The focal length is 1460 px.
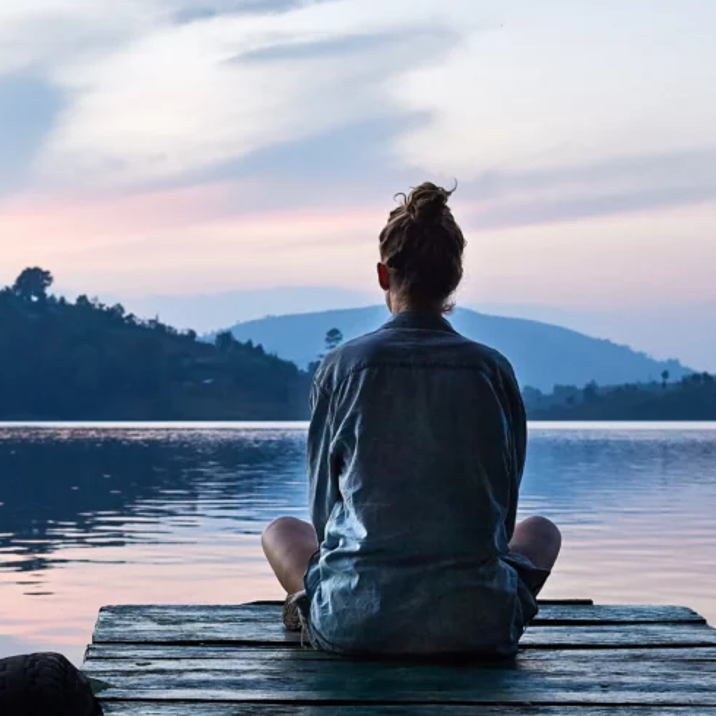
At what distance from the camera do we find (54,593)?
48.5 ft

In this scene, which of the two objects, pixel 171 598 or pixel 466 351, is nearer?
pixel 466 351

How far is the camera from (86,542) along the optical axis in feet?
67.1

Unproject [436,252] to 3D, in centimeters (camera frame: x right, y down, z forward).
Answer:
(26, -35, 490)

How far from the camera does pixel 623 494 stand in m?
33.0

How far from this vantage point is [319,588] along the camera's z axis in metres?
5.03

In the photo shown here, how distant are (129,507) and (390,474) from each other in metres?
23.7

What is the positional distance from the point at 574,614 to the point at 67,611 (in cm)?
817

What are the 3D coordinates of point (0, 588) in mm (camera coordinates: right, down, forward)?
(-3765, 2421, 15211)

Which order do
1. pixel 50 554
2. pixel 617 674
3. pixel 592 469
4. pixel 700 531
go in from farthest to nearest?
1. pixel 592 469
2. pixel 700 531
3. pixel 50 554
4. pixel 617 674

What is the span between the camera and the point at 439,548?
4.68 metres

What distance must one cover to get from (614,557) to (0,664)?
15357 millimetres

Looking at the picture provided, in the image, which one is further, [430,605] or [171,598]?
[171,598]

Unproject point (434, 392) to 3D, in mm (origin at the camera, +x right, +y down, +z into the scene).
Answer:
(246, 112, 4715)

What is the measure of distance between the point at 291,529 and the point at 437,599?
1085mm

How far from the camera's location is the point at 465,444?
469 cm

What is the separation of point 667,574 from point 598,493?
654 inches

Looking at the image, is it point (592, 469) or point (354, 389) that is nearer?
point (354, 389)

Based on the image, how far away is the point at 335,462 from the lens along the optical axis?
4925mm

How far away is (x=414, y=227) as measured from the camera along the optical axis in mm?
4888

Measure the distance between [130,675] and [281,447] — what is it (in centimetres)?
6510

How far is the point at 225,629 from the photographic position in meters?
5.73

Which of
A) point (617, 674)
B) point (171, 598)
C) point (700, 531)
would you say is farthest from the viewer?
point (700, 531)
